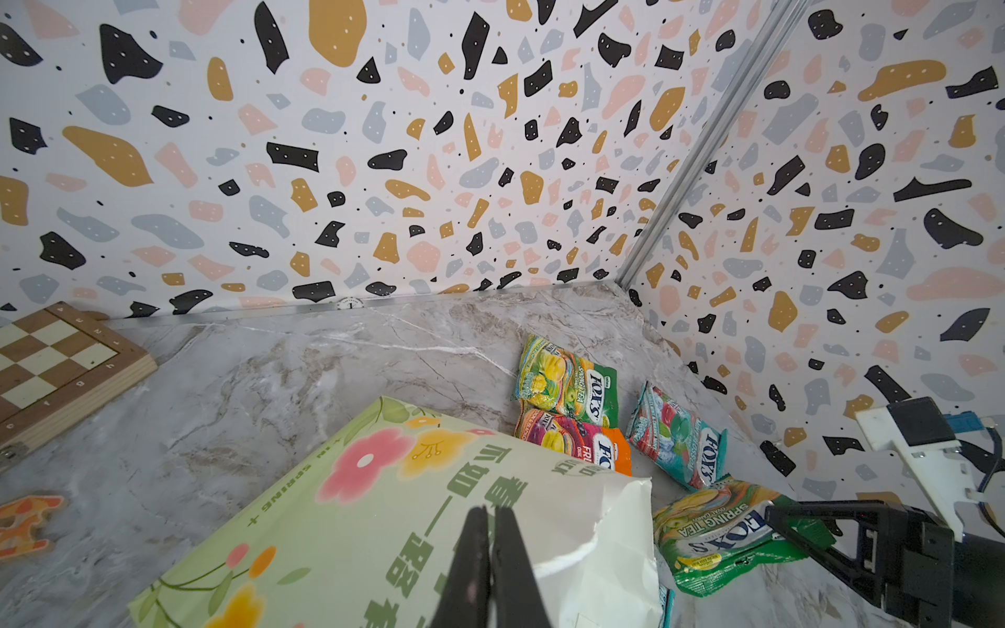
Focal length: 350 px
At its longest, the bag located at (x=668, y=435) measures roughly 15.1 cm.
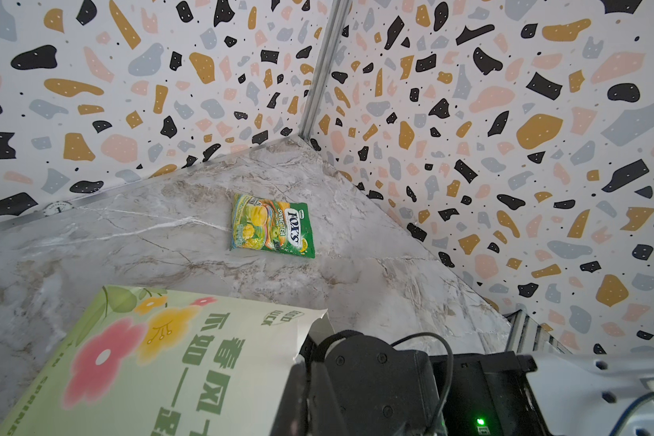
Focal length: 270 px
At its longest, the green packet located at (x=271, y=225) measures roughly 16.0 cm.
